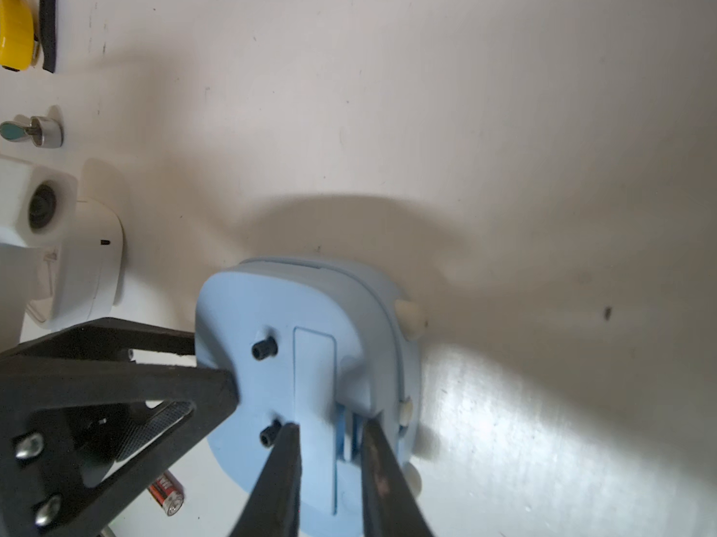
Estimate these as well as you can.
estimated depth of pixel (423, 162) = 4.5 inches
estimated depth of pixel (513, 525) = 4.8 inches
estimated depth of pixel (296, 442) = 3.4 inches
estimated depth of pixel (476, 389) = 4.7 inches
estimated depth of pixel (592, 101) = 3.7 inches
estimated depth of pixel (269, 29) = 5.3 inches
